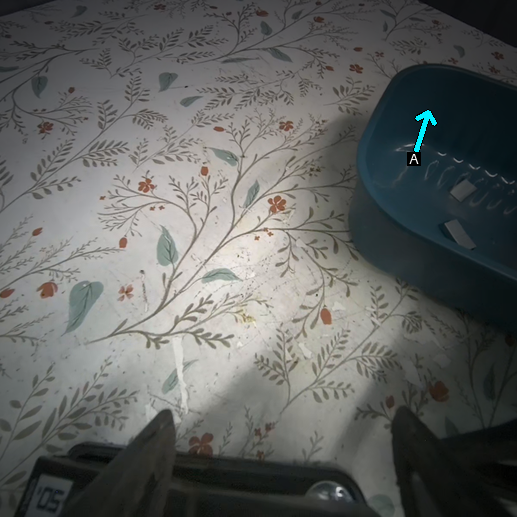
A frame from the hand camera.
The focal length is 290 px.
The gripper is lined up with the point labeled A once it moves 13 centimeters right and 8 centimeters up.
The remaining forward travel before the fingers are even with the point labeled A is 21 centimeters.
